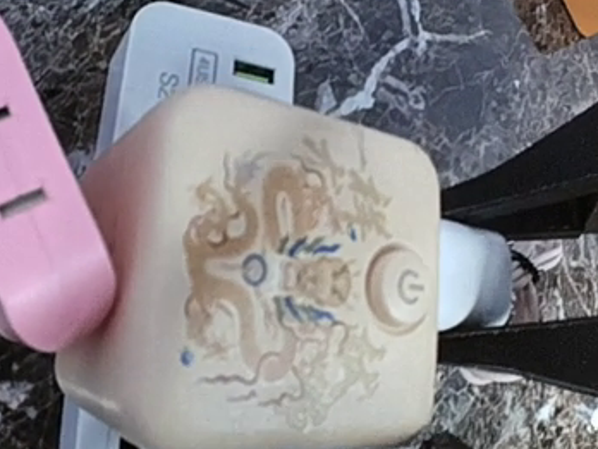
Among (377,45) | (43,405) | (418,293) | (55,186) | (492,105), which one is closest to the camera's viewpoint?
(55,186)

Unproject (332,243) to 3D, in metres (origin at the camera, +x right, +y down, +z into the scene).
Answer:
(0.005, 0.003, 0.092)

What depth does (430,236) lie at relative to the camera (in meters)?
0.10

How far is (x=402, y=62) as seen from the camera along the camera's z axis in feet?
0.74

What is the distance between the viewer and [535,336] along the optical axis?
0.12 m

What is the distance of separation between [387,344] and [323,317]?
0.01 m

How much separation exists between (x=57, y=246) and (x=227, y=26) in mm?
104

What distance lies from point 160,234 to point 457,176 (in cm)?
17.6

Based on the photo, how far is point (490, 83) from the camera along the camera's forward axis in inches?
9.87

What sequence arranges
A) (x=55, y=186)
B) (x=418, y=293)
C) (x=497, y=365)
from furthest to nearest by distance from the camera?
(x=497, y=365) → (x=418, y=293) → (x=55, y=186)

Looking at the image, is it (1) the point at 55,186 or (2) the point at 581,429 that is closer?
(1) the point at 55,186

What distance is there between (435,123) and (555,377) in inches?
5.28

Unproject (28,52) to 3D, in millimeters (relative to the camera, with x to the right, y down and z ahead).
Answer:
(-81, -51, 159)

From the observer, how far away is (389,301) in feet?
0.31

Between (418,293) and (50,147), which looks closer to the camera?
(50,147)

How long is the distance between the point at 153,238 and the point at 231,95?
25mm

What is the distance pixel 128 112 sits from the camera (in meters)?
0.14

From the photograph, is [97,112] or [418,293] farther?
[97,112]

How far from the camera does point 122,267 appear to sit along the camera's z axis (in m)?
0.08

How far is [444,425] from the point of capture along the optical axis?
21.4cm

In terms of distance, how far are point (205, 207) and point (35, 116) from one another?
2.7 centimetres

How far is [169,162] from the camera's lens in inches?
3.14

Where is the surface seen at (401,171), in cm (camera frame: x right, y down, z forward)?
(1.8, -0.9, 10.3)
